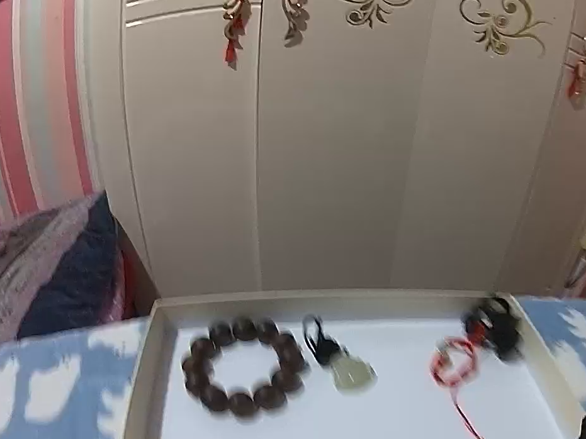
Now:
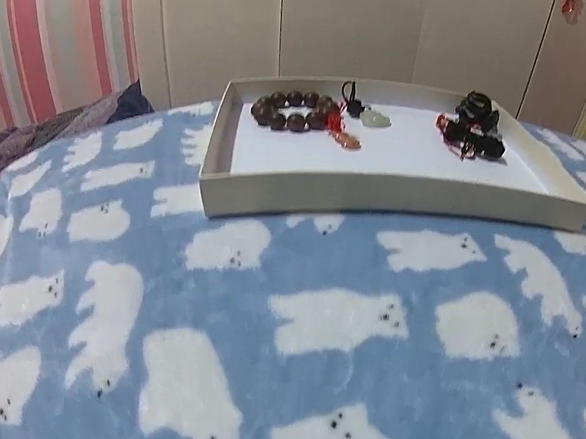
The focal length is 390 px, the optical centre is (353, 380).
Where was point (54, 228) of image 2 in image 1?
out of view
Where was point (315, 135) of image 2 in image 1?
[267, 424]
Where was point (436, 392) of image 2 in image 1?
out of view
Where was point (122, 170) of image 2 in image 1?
out of view
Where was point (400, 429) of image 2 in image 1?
out of view
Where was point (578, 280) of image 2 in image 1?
out of view
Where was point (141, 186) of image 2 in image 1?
out of view
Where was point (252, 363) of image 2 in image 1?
out of view
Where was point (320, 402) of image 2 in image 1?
out of view
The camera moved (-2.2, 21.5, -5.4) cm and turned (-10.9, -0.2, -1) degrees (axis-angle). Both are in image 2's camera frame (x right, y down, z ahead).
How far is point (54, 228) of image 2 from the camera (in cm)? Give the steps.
Match in image 1: out of view, so can't triangulate
Estimated depth ≈ 22.7 cm
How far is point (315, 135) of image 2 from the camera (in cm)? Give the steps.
Match in image 1: (267, 424)
Lens distortion: too large to triangulate
Estimated depth ≈ 31.9 cm
